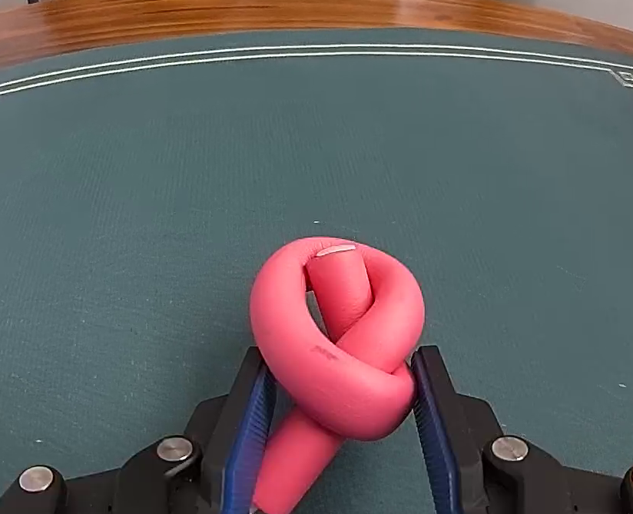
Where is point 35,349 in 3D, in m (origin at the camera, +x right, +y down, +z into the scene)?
(-0.102, 0.034, 0.147)

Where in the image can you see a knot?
(336,333)

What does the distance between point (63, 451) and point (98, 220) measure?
0.325ft

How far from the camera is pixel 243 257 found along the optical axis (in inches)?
7.12

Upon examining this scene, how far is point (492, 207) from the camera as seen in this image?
8.16 inches

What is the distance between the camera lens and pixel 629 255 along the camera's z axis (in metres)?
0.195

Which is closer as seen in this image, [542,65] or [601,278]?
[601,278]

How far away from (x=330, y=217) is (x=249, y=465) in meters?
0.124

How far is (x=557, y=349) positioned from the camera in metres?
0.161

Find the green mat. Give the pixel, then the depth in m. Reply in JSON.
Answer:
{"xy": [105, 233], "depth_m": 0.183}

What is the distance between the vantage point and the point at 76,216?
18.8cm

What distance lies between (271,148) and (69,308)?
0.119 metres

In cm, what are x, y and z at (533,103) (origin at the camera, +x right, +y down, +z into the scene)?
(14.1, -10.0, 27.5)

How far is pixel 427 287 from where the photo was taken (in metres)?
0.177

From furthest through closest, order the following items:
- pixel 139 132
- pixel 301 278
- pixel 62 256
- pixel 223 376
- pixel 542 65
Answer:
pixel 542 65, pixel 139 132, pixel 62 256, pixel 223 376, pixel 301 278

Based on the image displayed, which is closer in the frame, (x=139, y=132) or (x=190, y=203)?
(x=190, y=203)

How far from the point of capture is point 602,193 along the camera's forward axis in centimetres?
22.2

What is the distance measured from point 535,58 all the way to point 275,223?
0.892ft

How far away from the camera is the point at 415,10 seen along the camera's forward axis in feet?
1.185
